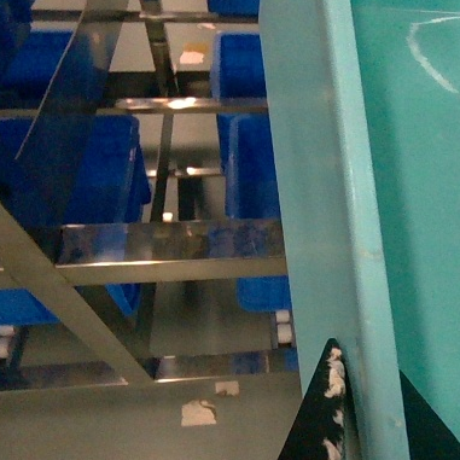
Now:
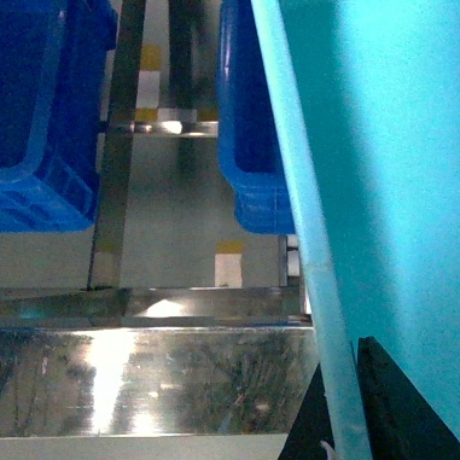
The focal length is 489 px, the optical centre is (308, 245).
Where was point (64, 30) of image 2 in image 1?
[132, 180]
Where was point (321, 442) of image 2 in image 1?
on the gripper
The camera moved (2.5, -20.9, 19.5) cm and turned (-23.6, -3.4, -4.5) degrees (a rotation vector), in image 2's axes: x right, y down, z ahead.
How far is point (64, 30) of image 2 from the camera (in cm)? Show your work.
Same point in image 1: (132, 180)
Lens distortion: small
With the camera's turn undone = (132, 180) rotated by (23.6, 3.4, 4.5) degrees = (154, -62)
Shift in y = -62 - 30 = -92 px
Pixels from centre = -62 - 245 = -307 px
Depth = (focal length * move down - pixels from centre * move ahead) / shift = (489 * (-20.9) - (-307) * 19.5) / (-92) = (-10220.1 - (-5986.5)) / (-92) = -4233.6 / (-92) = 46.0 cm
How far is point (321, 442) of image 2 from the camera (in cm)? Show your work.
Same point in image 1: it moves with the camera, so can't triangulate
Depth by eye ~ 6.8 cm
